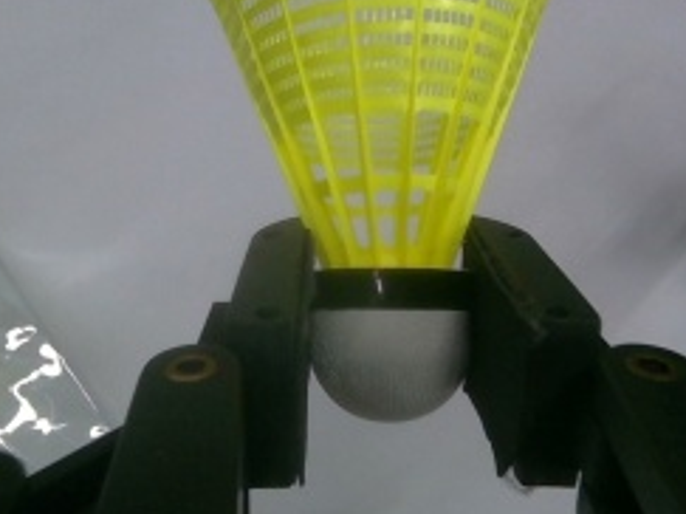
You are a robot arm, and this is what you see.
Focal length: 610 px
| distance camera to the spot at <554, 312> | 79 millimeters |
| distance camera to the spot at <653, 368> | 73 millimeters |
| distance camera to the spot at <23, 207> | 318 millimeters |
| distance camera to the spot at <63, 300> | 313 millimeters |
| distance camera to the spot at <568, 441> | 80 millimeters |
